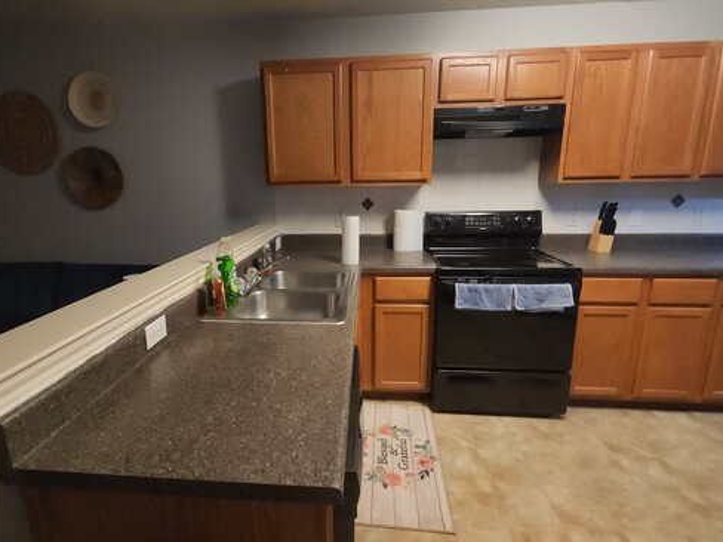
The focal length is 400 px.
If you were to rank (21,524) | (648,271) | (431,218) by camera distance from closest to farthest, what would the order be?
(21,524) < (648,271) < (431,218)

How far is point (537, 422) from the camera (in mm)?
2372

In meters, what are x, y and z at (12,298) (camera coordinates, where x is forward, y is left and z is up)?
(2.65, 2.51, -0.20)

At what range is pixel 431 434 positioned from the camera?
2223 mm

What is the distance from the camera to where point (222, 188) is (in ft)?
9.28

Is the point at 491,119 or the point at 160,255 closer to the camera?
the point at 491,119

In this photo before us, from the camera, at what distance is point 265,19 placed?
255 centimetres

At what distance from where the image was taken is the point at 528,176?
9.06 ft

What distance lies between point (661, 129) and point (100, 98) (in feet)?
11.8

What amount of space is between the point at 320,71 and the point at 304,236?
42.2 inches

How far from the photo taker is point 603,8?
8.26 ft

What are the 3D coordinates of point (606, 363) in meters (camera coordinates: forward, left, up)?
(2.42, -1.40, -0.54)

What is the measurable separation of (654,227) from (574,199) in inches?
22.2

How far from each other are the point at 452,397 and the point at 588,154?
164cm

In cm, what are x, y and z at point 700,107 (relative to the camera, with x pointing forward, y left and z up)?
(238, -188, 92)

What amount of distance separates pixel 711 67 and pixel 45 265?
174 inches

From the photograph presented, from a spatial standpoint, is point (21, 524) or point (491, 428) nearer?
point (21, 524)

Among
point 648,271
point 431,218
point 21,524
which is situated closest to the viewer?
point 21,524

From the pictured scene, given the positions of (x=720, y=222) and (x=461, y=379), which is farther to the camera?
(x=720, y=222)

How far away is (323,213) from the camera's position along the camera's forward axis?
2.83 m

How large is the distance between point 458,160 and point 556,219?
2.55 feet

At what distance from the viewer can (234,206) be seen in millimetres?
2857

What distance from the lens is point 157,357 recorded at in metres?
1.12
